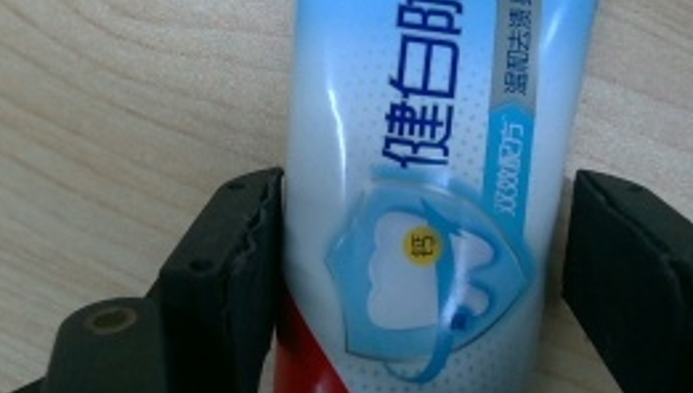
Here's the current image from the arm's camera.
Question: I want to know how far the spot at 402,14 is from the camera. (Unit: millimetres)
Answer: 90

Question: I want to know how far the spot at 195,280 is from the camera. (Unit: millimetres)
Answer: 66

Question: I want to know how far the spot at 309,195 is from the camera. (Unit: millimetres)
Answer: 88

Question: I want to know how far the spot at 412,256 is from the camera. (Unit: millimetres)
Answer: 87

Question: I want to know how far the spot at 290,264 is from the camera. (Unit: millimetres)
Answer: 83

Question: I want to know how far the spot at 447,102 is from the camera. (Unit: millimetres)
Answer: 88

